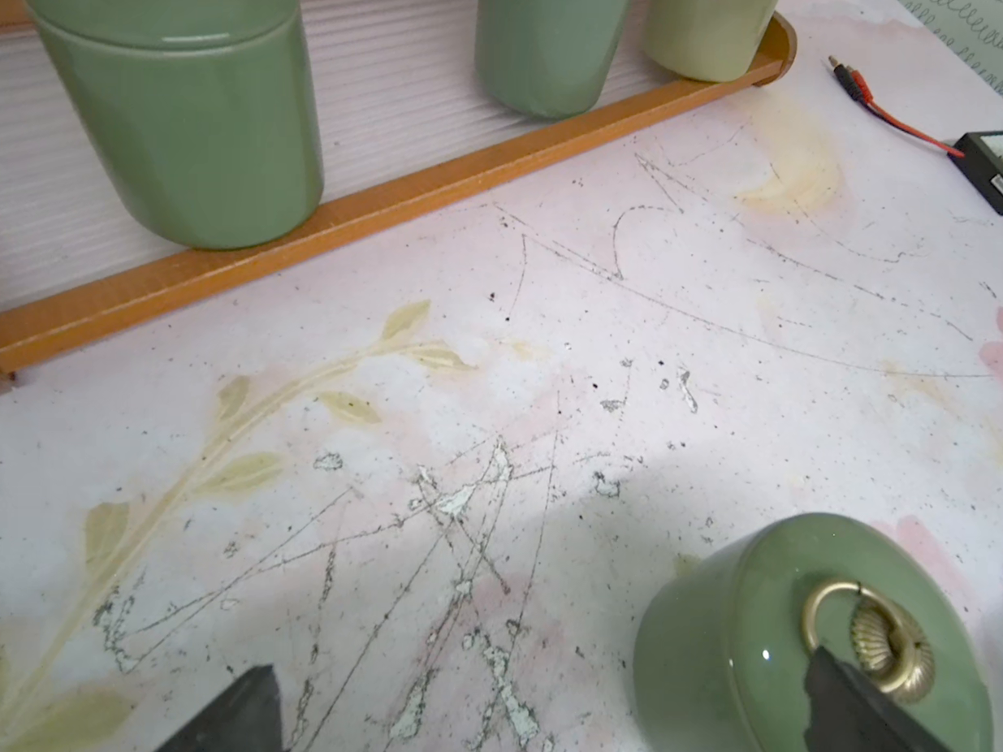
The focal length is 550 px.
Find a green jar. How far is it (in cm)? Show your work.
Position in the image: (162, 6)
Edges: (84, 125), (300, 18)
Size in pixels = √((300 - 84)² + (125 - 18)²) = 241 px
Actual size ≈ 7.4 cm
Depth = focal length · actual size / size in pixels = 550 · 7.4 / 241 = 16.9 cm
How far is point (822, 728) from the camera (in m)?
0.094
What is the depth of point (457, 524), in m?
0.209
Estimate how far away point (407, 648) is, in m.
0.186
